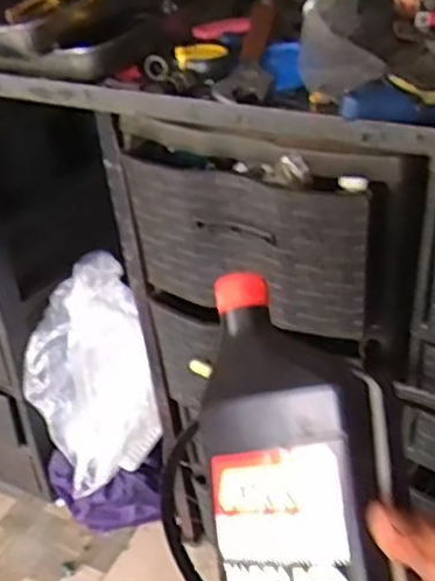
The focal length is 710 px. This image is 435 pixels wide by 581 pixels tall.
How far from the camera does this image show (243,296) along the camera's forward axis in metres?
0.398

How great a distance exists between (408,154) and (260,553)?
0.428m

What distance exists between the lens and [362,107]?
633 mm

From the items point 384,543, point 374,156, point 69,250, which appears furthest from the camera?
point 69,250

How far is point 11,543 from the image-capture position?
53.13 inches

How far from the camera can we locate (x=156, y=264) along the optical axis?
89.2cm

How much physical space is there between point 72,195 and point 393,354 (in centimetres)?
64.0

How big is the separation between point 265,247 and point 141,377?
0.446 metres

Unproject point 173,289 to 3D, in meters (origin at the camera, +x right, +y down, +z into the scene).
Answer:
(-0.056, 0.000, 0.903)

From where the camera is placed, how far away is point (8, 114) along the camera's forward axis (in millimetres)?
1139

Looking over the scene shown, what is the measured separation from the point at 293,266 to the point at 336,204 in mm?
102

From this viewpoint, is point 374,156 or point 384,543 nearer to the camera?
point 384,543

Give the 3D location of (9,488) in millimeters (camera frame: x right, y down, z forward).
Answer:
(-428, 409, 1461)

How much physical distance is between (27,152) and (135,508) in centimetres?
65.8

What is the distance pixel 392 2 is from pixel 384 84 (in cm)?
24.9

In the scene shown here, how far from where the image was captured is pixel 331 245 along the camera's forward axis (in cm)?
71.8

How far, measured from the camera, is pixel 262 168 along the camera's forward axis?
74.1 centimetres

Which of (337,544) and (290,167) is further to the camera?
(290,167)

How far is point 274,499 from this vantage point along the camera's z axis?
1.136ft

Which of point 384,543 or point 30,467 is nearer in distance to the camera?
point 384,543

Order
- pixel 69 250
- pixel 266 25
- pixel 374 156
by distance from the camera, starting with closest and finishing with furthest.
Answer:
pixel 374 156, pixel 266 25, pixel 69 250

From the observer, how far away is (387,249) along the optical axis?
744 millimetres

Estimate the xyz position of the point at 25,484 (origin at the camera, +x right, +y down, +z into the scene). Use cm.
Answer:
(-38.5, 39.0, 141.8)
